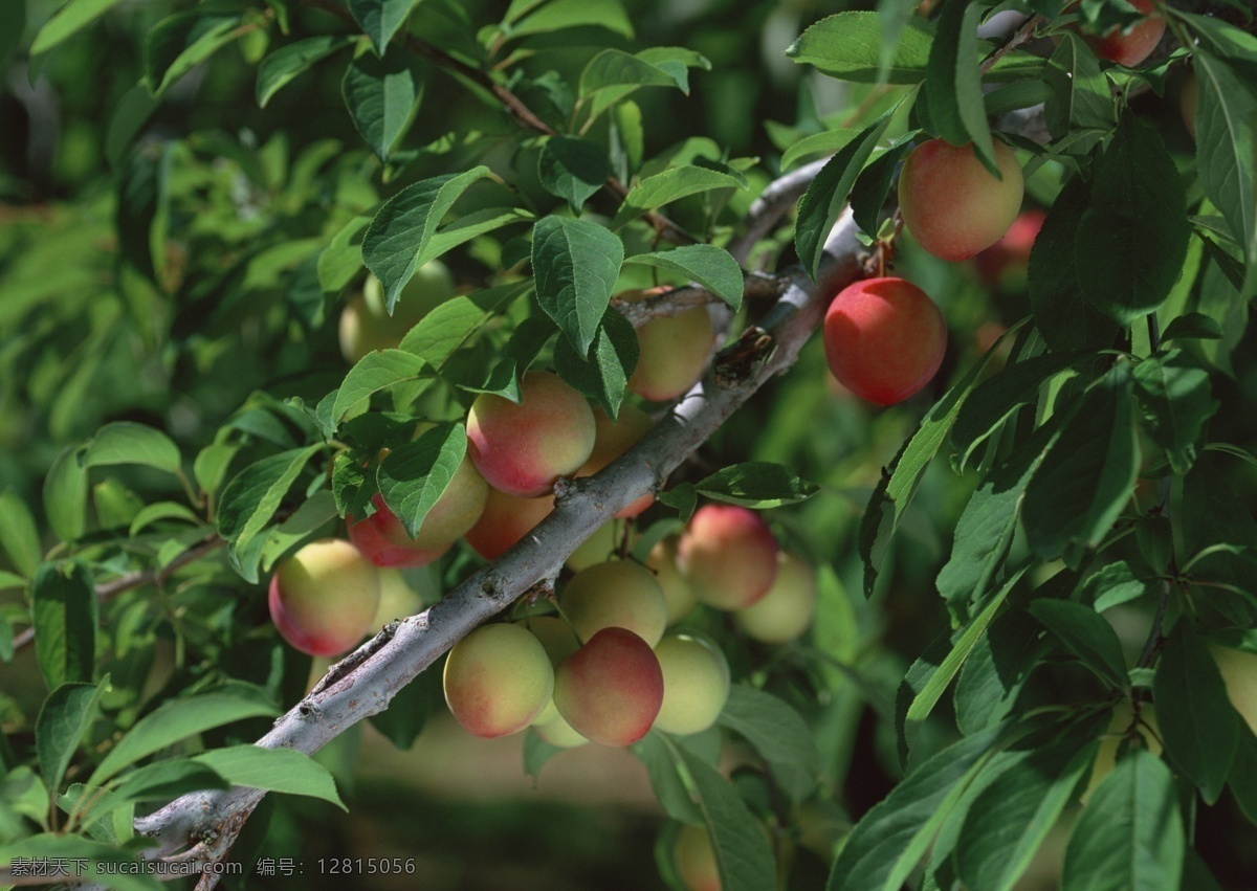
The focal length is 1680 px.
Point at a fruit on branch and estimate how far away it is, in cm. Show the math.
Pixel: (530, 435)
Opposite edges: (476, 464), (589, 405)
Span in pixels = sqrt((589 - 476)^2 + (464 - 405)^2) = 127 px
True span: about 4.3 cm
Distance from the camera = focal length * true span / span in pixels = 1680 * 4.3 / 127 = 56.9 cm
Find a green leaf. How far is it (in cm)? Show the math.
Pixel: (1132, 226)
Opposite edges: (1123, 321), (1140, 124)
Span in pixels = sqrt((1140 - 1123)^2 + (321 - 124)^2) = 198 px
True span: about 5.9 cm
Distance from the camera = focal length * true span / span in pixels = 1680 * 5.9 / 198 = 50.1 cm
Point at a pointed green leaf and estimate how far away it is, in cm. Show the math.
Pixel: (411, 227)
Opposite edges: (376, 276), (482, 164)
Span in pixels = sqrt((482 - 376)^2 + (276 - 164)^2) = 154 px
True span: about 4.9 cm
Distance from the camera = focal length * true span / span in pixels = 1680 * 4.9 / 154 = 53.5 cm
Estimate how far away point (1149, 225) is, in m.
0.495
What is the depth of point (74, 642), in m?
0.635
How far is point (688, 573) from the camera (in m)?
0.736
